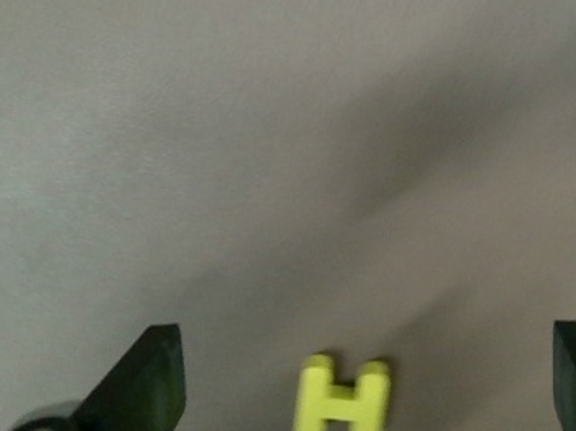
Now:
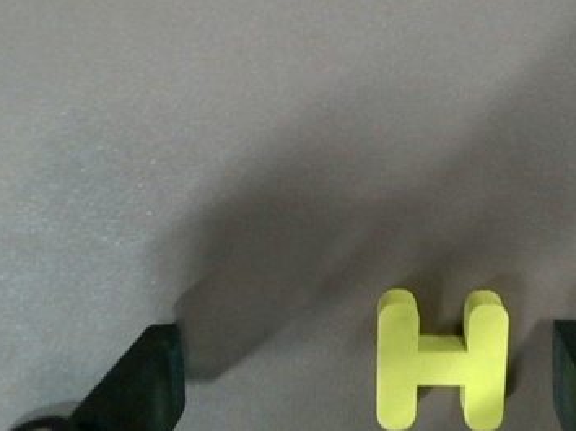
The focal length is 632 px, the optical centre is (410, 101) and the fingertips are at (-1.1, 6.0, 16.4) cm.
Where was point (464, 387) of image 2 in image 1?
[354, 423]
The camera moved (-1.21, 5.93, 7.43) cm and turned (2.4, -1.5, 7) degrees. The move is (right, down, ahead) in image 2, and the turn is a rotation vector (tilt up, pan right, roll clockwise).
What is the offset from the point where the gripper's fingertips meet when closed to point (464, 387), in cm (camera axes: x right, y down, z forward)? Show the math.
Same point in image 1: (354, 423)
Lens distortion: small
Without the rotation = (354, 423) rotated by (-2.4, 1.5, -7) degrees = (412, 460)
Shift in y = 460 - 387 = 73 px
Pixels from centre = 460 - 101 = 359 px
Depth = (focal length * move down - pixels from centre * move ahead) / shift = (632 * 5.93 - 359 * 7.43) / 73 = (3747.76 - 2667.37) / 73 = 1080.39 / 73 = 14.8 cm
Right of the camera = (x - centre x) * depth / focal length = (464 - 410) * 14.8 / 632 = 1.3 cm
Down from the camera = (y - centre y) * depth / focal length = (387 - 101) * 14.8 / 632 = 6.7 cm
Offset = (right, down, depth) - fingertips = (1.3, 6.7, 14.8) - (-1.1, 6.0, 16.4) = (2.4, 0.7, -1.6) cm
Would the fingertips close on that exact spot? maybe
